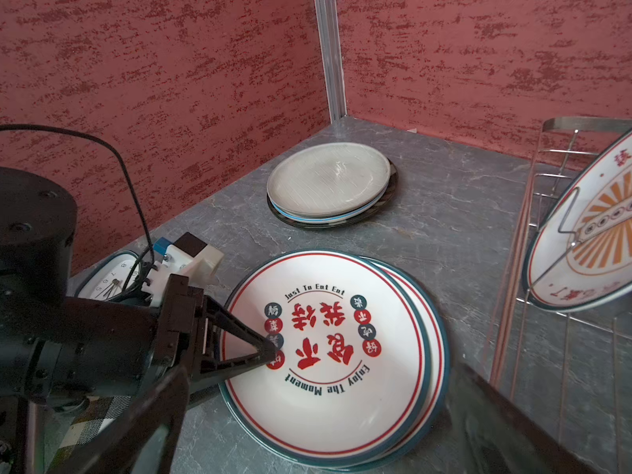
[request] Am I right that the spot at pixel x=395, y=318 is closer to the camera than the spot at pixel x=407, y=46, or not? Format: JSON
[reply] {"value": true}
[request] Compute the norm of the vector from the spot at pixel x=407, y=46 to the spot at pixel x=326, y=441. I need it in centimetres. Format: JSON
[reply] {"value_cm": 61.3}
[request] Straight-line distance, the spot at pixel x=395, y=318 to the spot at pixel x=258, y=94? I need it in centimetres. Format: JSON
[reply] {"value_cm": 53.5}
[request] Distance from the spot at pixel x=102, y=313 to the spot at pixel x=567, y=415? I need it in centimetres. Format: JSON
[reply] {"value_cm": 35.4}
